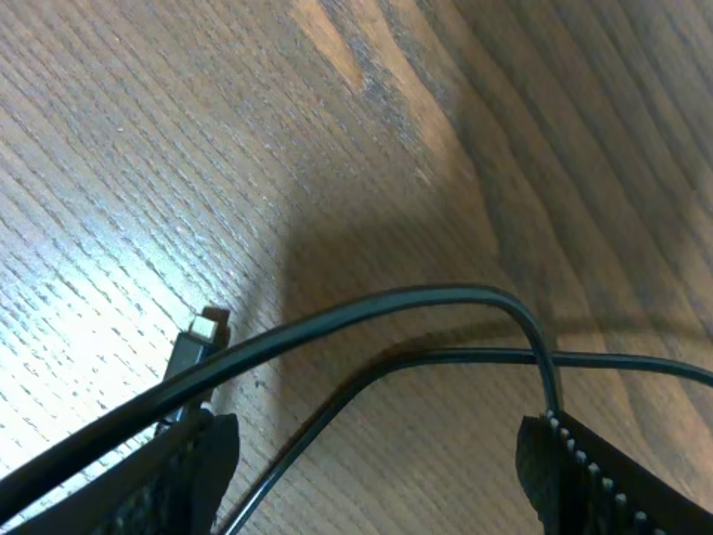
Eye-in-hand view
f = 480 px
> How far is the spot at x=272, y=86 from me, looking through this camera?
0.127 m.
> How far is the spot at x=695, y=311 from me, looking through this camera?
0.148 m.
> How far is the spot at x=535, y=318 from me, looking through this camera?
0.141 m.
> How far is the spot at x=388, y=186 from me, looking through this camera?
0.133 m.
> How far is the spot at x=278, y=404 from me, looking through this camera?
0.135 m.
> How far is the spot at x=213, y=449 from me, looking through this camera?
0.095 m.
